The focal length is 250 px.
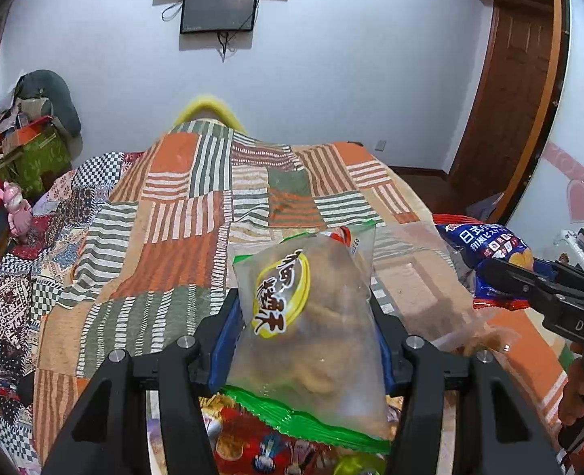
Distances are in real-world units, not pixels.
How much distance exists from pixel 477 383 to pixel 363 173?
0.64 metres

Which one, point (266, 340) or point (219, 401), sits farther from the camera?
point (219, 401)

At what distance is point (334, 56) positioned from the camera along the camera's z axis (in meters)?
1.22

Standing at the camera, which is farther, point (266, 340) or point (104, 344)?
point (104, 344)

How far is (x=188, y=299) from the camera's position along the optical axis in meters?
0.28

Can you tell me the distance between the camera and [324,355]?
8.2 cm

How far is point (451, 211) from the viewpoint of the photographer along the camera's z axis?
1.65m

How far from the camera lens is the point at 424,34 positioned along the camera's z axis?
3.729 ft

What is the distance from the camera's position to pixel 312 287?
3.71 inches

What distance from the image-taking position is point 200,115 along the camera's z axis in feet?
4.17

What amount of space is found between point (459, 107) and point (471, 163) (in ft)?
1.70

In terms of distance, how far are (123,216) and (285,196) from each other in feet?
1.22

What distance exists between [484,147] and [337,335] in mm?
2288

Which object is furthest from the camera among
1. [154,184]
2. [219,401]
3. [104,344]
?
[154,184]

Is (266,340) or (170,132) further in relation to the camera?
(170,132)

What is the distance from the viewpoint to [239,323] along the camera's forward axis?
10.3 centimetres

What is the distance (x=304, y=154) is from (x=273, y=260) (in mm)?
644

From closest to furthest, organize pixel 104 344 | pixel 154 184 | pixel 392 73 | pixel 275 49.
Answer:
pixel 104 344 → pixel 154 184 → pixel 275 49 → pixel 392 73

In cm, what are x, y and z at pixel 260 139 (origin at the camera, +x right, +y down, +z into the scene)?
(-20.4, -62.8, 150.5)

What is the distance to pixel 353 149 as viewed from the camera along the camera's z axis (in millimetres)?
711

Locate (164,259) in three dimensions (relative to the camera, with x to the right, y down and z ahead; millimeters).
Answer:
(-214, 38, 377)

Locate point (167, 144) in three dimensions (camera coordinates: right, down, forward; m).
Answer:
(-0.359, -0.260, 0.610)

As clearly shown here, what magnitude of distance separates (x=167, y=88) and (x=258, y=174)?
1098 millimetres
